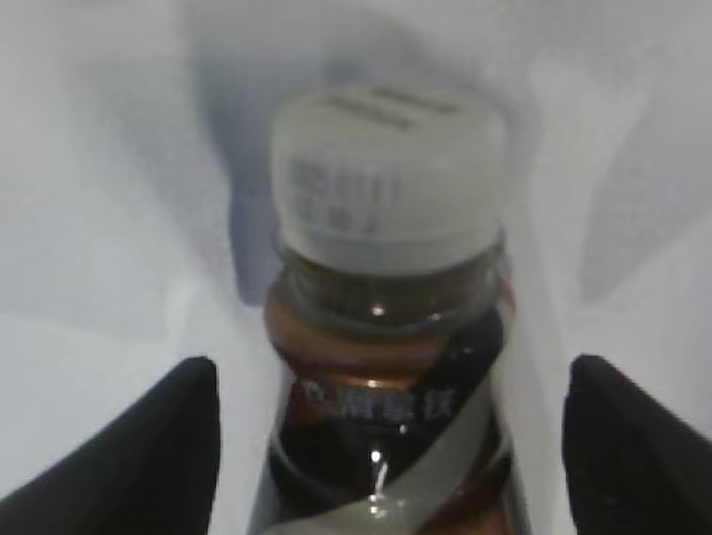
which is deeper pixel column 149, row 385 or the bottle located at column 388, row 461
Pixel column 149, row 385

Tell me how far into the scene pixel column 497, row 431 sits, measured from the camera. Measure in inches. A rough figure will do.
About 4 in

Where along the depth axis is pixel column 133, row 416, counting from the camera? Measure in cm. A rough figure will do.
About 10 cm

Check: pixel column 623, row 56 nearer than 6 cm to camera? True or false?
False

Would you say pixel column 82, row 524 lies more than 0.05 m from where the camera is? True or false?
True

